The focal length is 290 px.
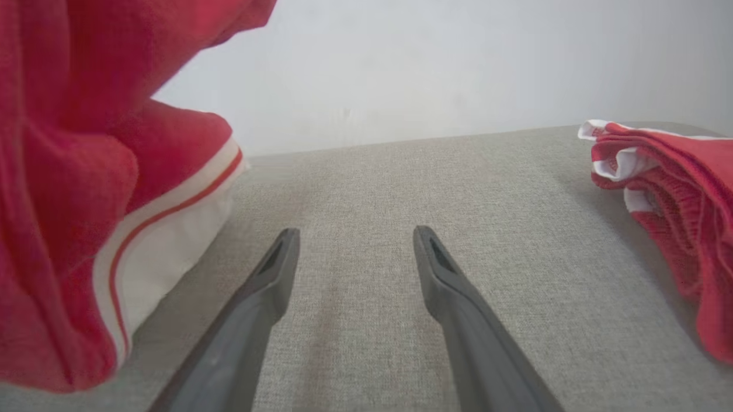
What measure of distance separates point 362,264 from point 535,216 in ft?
0.383

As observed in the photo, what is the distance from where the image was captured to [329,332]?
14.0 cm

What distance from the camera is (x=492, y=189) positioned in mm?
215

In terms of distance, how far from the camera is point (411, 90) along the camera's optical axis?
0.414 m

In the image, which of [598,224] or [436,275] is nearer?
[436,275]

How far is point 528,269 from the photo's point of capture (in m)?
0.155

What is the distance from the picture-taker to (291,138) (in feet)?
1.606

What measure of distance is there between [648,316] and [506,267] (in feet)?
0.207

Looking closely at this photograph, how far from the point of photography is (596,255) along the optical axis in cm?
15.6

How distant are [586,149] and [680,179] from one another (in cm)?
15.1

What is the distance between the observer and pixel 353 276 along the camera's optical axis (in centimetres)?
16.4

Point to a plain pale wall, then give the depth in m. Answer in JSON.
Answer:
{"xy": [460, 60], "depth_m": 0.381}

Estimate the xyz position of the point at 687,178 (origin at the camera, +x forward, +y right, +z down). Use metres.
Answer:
(0.117, 0.138, -0.012)

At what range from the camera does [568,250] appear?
6.37 inches

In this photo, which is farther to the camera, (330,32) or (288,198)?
(330,32)

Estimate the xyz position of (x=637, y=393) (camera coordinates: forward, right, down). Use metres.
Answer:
(0.105, 0.104, 0.072)

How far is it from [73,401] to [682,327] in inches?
11.11

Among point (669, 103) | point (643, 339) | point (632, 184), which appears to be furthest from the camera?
point (669, 103)
